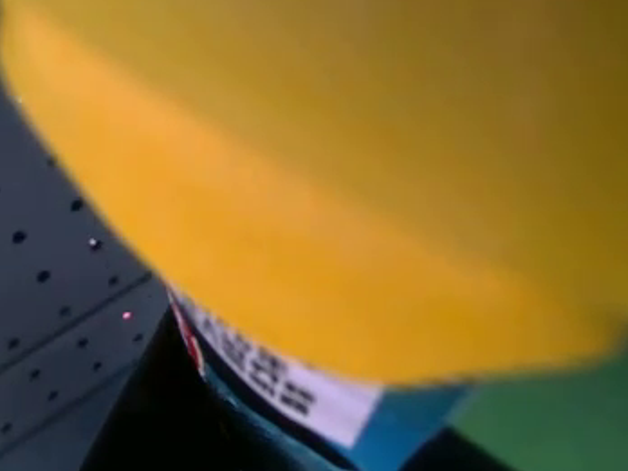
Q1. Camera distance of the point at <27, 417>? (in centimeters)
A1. Around 27.2 centimetres.

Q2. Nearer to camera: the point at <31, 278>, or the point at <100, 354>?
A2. That's the point at <31, 278>.

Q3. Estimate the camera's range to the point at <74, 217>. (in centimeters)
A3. Roughly 23.0 centimetres from the viewpoint.

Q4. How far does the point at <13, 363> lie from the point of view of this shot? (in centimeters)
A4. The depth is 24.9 centimetres.

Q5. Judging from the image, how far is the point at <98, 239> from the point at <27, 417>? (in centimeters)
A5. 9.9 centimetres or so.

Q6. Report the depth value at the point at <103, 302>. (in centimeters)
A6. That's 26.8 centimetres.

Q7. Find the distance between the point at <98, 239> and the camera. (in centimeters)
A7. Depth: 24.6 centimetres.

